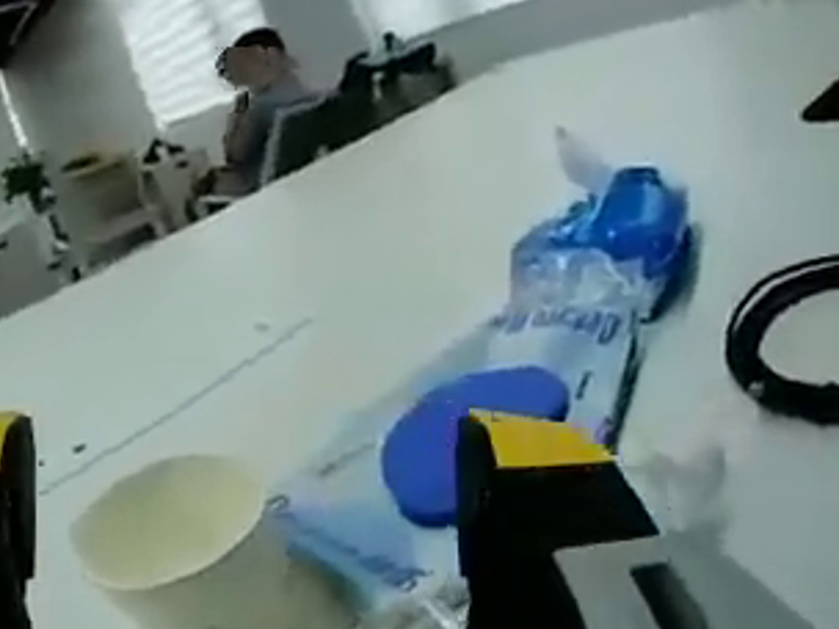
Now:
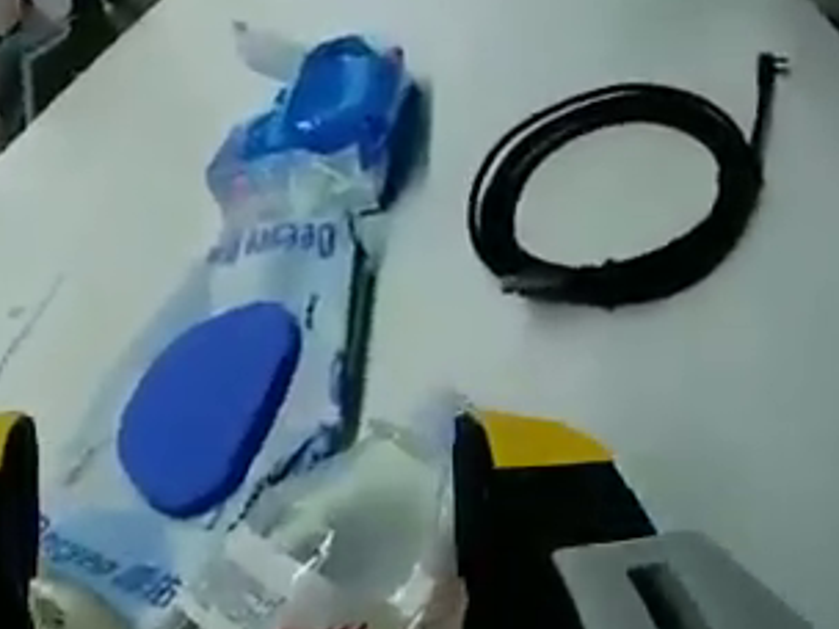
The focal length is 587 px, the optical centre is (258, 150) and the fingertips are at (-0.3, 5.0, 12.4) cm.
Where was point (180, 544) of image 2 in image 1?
[427, 545]
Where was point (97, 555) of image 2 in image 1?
[337, 541]
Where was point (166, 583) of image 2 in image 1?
[409, 573]
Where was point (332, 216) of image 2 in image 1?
[619, 309]
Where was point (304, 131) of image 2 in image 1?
[607, 234]
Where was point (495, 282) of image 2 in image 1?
[739, 388]
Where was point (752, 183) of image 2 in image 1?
out of view
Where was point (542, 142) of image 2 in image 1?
[791, 290]
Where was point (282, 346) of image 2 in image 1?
[551, 407]
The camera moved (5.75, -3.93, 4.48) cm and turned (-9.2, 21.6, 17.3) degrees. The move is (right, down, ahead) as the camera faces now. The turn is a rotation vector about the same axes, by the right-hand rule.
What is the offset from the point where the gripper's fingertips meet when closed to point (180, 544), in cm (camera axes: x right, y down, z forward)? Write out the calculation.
Same point in image 1: (427, 545)
Lens distortion: too large to triangulate
Depth ≈ 18.4 cm
Right of the camera ≈ -3.0 cm
Down from the camera ≈ 15.0 cm
From the fingertips = (right, down, depth) - fingertips = (-3.0, 15.0, 18.4) - (-0.3, 5.0, 12.4) = (-2.7, 10.0, 6.0) cm
Is that point where the fingertips would close? no
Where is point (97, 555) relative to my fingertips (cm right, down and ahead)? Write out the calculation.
Same point in image 1: (337, 541)
Lens distortion: too large to triangulate
Depth ≈ 18.7 cm
Right of the camera ≈ -6.4 cm
Down from the camera ≈ 16.3 cm
From the fingertips = (right, down, depth) - fingertips = (-6.4, 16.3, 18.7) - (-0.3, 5.0, 12.4) = (-6.1, 11.3, 6.3) cm
Is that point where the fingertips would close? no
